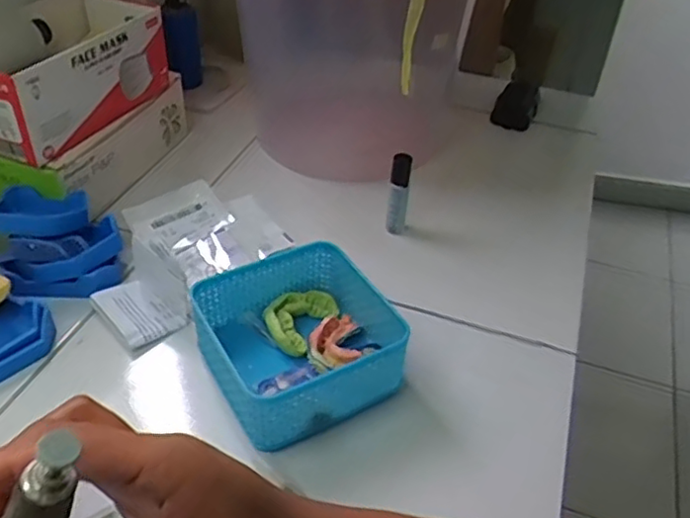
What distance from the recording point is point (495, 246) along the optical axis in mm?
680

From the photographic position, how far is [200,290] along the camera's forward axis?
503 mm

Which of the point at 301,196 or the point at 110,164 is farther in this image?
the point at 301,196

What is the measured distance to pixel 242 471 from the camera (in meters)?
0.274

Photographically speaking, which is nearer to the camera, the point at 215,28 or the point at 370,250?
the point at 370,250

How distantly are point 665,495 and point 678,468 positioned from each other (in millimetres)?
124

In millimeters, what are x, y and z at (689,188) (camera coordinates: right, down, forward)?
(975, -200, 1828)

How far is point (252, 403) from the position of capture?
433 millimetres

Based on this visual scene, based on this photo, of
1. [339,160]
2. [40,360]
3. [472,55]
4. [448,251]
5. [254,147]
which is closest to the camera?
[40,360]

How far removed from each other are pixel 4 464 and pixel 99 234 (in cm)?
39.0

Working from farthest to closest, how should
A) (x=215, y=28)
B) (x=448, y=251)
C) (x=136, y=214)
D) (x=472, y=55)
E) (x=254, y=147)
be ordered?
1. (x=472, y=55)
2. (x=215, y=28)
3. (x=254, y=147)
4. (x=448, y=251)
5. (x=136, y=214)

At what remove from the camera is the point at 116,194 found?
0.656m

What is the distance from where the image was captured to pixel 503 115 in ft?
2.806

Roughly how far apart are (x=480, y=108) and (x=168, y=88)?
16.51 inches

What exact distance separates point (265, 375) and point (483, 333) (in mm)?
195

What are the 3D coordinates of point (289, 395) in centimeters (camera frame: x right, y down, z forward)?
(-3.7, 9.1, 42.9)

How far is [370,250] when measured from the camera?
693mm

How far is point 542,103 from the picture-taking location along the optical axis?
86.5 centimetres

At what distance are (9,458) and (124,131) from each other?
489 millimetres

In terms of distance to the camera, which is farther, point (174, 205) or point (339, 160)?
point (339, 160)

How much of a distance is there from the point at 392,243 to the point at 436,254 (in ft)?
0.154

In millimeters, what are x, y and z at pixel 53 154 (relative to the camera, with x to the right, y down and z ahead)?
(-261, -93, 578)

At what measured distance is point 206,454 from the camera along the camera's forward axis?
265 mm
